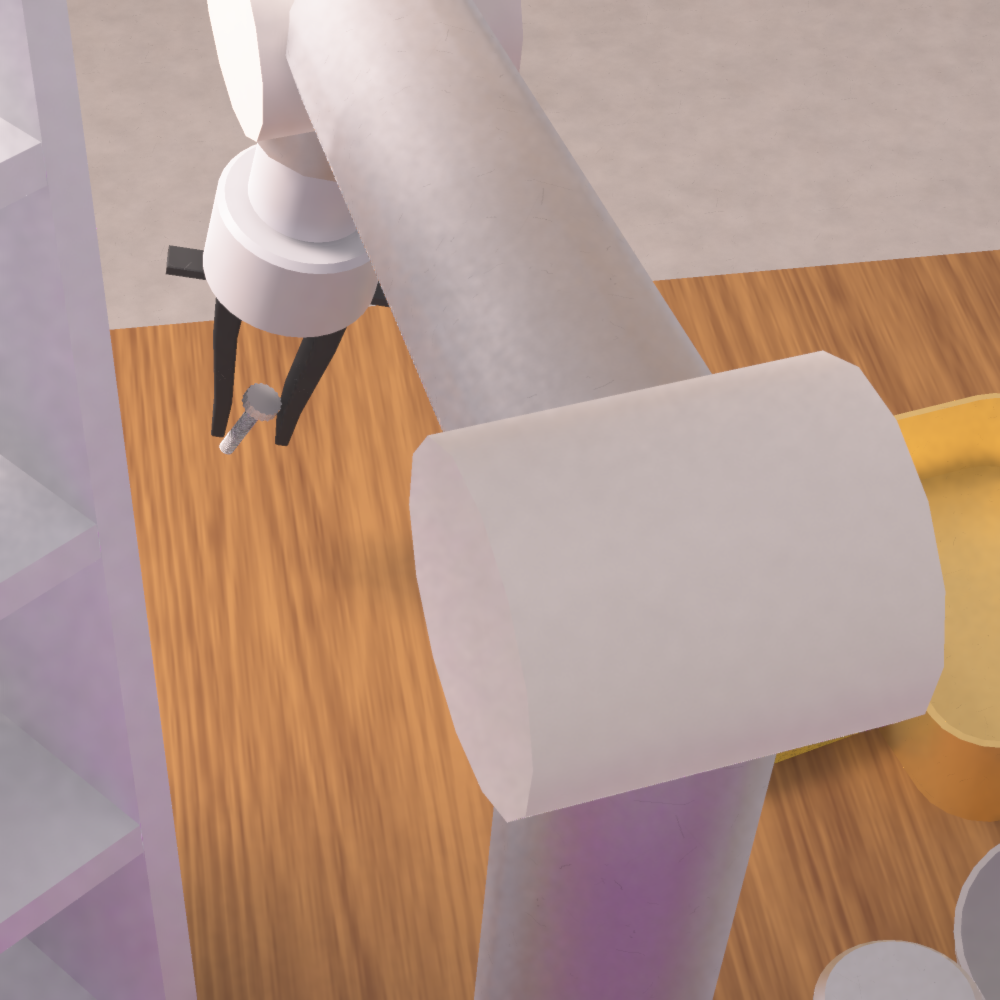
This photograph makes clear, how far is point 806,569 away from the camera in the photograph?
0.602 m

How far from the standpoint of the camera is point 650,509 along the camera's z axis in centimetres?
59.8

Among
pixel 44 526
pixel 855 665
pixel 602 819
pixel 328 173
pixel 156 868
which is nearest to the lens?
pixel 855 665

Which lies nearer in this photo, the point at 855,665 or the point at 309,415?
the point at 855,665

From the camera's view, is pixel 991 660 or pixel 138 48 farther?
pixel 138 48

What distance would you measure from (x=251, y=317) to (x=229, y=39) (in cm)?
15.0

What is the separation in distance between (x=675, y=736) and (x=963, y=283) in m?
0.963

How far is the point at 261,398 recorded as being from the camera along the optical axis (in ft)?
4.068

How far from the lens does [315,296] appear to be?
111.8 centimetres

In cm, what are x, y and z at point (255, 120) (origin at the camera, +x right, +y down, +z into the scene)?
(-9.9, -15.3, 101.1)

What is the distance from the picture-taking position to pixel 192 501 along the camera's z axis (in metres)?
1.369

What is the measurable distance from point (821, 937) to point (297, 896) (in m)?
0.242

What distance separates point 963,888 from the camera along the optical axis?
1.092 m

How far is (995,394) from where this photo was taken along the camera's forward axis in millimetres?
1356

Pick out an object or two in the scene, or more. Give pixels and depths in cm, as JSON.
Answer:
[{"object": "bolt", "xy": [256, 409], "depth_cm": 123.4}]

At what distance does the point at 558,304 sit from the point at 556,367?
0.108 feet

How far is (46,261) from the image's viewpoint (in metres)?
0.796

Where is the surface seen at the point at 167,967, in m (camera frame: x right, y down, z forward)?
(-0.136, 0.192, 1.026)
